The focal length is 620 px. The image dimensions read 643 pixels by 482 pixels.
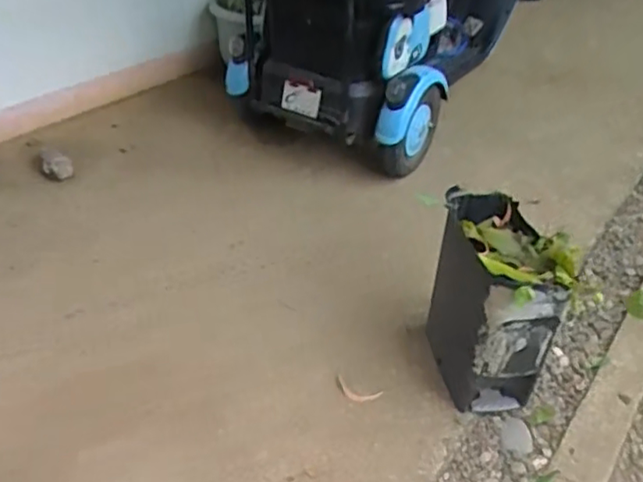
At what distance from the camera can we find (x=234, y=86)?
2.378m

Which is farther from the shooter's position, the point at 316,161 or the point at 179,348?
the point at 316,161

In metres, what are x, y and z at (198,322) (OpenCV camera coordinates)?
(-0.341, 0.226, 1.720)

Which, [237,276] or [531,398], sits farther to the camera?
[237,276]

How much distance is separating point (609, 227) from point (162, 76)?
1.873m

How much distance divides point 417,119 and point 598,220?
757 millimetres

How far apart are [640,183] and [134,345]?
2039 millimetres

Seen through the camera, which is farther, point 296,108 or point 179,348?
point 296,108

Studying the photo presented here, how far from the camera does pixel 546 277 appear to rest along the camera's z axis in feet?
4.114

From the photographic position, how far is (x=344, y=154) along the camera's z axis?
7.643 feet

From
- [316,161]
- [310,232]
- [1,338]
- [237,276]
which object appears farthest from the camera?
[316,161]

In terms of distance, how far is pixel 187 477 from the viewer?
130.0 cm

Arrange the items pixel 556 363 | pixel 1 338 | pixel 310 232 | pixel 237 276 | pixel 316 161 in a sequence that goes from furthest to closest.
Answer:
pixel 316 161 > pixel 310 232 > pixel 237 276 > pixel 556 363 > pixel 1 338

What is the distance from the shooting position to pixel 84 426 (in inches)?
52.21

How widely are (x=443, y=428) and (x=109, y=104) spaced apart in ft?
5.715

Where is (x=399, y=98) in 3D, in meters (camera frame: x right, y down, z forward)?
(0.272, -0.499, 2.171)

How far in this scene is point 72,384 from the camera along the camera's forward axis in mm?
1417

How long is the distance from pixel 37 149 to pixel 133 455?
117.7cm

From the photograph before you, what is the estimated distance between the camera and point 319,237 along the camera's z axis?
2111 millimetres

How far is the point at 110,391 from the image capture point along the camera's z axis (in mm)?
1427

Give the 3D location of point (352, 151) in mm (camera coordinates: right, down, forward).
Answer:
(115, -334, 2317)

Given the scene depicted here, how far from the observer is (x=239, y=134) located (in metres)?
2.495

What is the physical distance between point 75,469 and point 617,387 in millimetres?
1288
